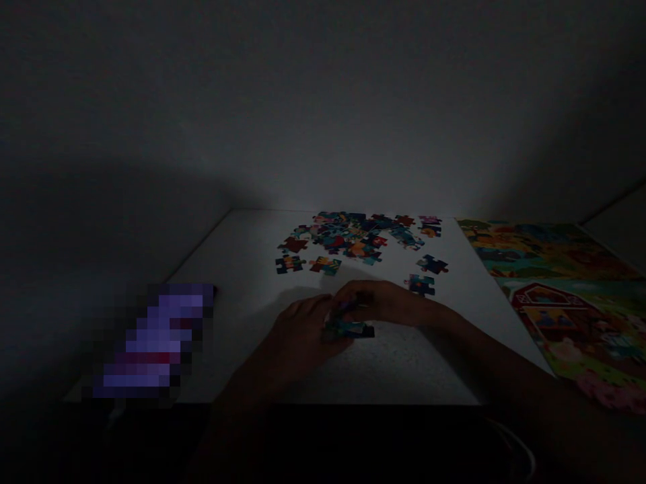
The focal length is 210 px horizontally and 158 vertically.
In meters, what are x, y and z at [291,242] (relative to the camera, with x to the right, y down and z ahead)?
(-0.063, 0.001, 0.456)

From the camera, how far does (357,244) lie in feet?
1.422

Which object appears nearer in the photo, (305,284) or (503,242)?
(305,284)

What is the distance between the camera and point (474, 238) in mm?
434

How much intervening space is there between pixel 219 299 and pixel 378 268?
0.881 ft

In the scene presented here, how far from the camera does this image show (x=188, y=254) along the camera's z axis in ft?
1.467

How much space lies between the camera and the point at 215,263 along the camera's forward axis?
0.427m

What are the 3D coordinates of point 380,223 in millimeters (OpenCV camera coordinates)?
(138, -59, 488)

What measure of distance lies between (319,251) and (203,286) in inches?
7.99

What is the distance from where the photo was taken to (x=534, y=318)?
279mm

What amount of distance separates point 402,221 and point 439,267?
0.183m

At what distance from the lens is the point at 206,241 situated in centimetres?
47.8

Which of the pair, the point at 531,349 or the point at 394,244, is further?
the point at 394,244

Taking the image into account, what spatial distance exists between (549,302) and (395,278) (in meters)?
0.265

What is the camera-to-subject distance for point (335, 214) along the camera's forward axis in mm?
521

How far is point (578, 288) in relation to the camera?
1.027 ft

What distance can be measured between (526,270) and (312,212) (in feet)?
1.626

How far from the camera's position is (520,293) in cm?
31.5

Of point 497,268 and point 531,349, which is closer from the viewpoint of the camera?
point 531,349

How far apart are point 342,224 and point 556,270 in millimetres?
457

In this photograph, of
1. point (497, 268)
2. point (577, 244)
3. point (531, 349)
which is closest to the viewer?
point (531, 349)

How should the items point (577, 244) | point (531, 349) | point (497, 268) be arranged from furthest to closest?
point (577, 244) → point (497, 268) → point (531, 349)

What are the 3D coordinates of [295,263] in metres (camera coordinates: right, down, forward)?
(-0.048, 0.054, 0.406)
